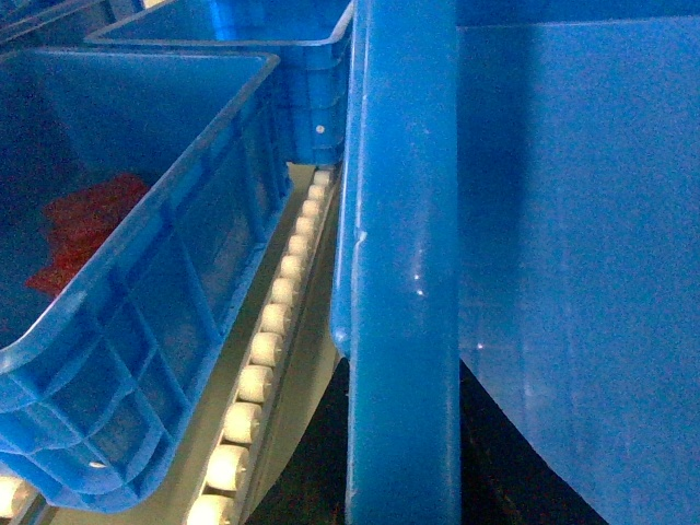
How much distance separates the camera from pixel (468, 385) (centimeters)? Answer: 8.4
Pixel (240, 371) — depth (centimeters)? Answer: 38.9
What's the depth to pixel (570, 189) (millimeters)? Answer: 230
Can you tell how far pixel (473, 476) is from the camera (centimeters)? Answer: 7.3
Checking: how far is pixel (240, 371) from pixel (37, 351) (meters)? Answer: 0.207
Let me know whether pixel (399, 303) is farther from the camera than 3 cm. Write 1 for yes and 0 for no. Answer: 1
